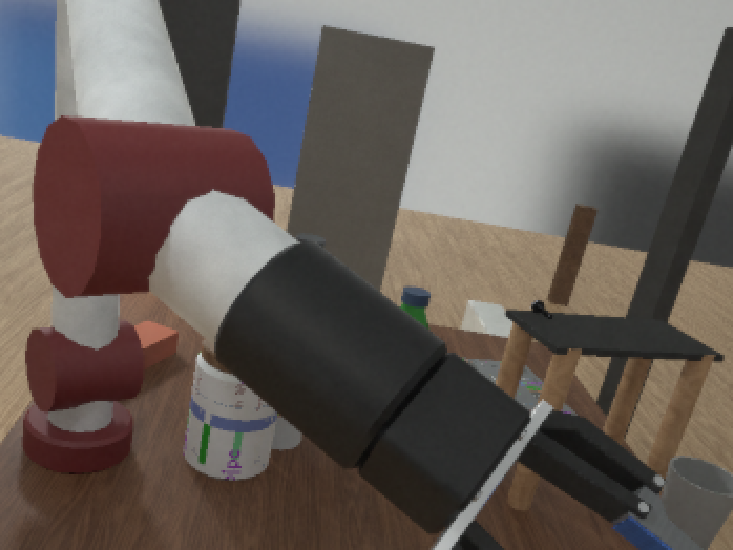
<question>How far does the camera sit from the spot at 202,114?</question>
<answer>Approx. 2558 millimeters.</answer>
<question>Depth of the spot at 190,250 from the viewer?</question>
<answer>Approx. 321 millimeters.</answer>
<question>what is distance of the jar at 225,422 to the camera</question>
<answer>Approx. 717 millimeters.</answer>
<question>Could you estimate how far the cup at 698,502 is from the camera?</question>
<answer>Approx. 758 millimeters.</answer>
<question>Looking at this photo, what's the depth of the spot at 689,399?</question>
<answer>Approx. 836 millimeters.</answer>
<question>For the spot at 650,422 and the spot at 515,370, which is farther from the camera?</question>
<answer>The spot at 650,422.</answer>
